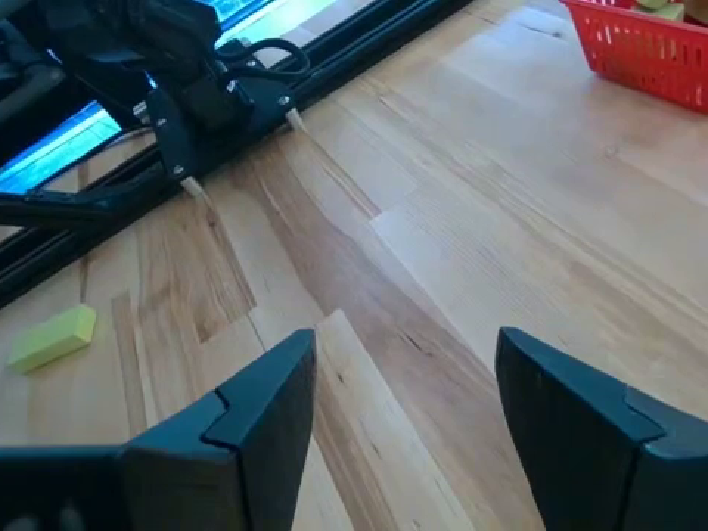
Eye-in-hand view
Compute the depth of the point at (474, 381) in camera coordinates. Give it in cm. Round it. I'd say 22 cm.
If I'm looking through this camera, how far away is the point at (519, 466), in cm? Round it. Roughly 19 cm from the viewpoint.
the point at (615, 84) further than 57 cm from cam no
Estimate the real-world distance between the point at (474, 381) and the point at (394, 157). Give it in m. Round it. Looks like 0.18 m.
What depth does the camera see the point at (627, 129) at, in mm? I'd say 275 mm.
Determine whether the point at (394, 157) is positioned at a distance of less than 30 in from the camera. yes
